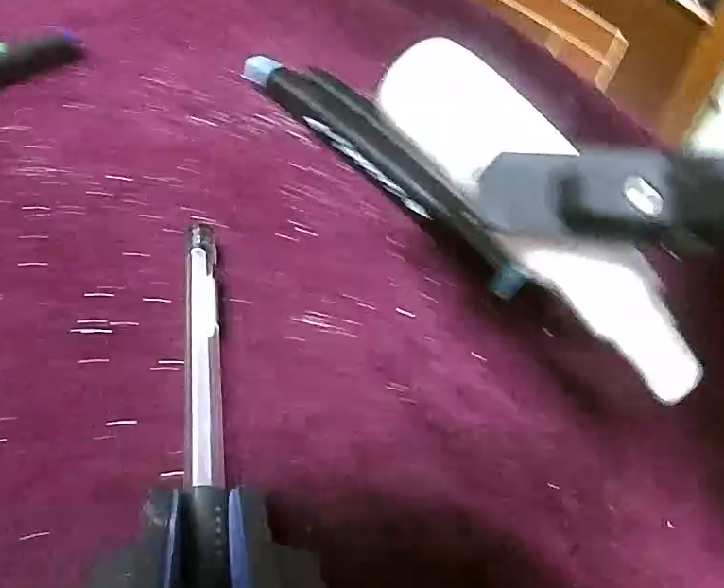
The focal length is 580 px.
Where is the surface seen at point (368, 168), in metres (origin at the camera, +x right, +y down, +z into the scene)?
(0.004, -0.049, 0.228)

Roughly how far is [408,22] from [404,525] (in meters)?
0.277

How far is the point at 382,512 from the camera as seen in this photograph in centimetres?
14.4

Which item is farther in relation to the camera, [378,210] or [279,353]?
[378,210]

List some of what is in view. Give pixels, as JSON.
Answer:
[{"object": "clear ballpoint pen", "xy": [203, 337]}]

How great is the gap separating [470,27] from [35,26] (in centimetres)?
23.5

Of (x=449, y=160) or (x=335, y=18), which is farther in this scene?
(x=335, y=18)

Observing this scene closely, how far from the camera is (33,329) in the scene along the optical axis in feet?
0.465

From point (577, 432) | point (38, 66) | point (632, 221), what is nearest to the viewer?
point (632, 221)

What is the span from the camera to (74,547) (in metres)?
0.110

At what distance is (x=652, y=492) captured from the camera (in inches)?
7.24

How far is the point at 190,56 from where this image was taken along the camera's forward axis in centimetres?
26.4

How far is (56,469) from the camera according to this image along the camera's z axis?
12.0 centimetres

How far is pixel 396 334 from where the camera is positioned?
0.186 meters

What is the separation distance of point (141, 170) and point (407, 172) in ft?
0.330

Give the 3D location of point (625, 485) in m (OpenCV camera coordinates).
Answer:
(0.095, 0.061, 0.181)

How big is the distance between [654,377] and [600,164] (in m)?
0.053

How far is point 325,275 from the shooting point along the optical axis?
0.629ft
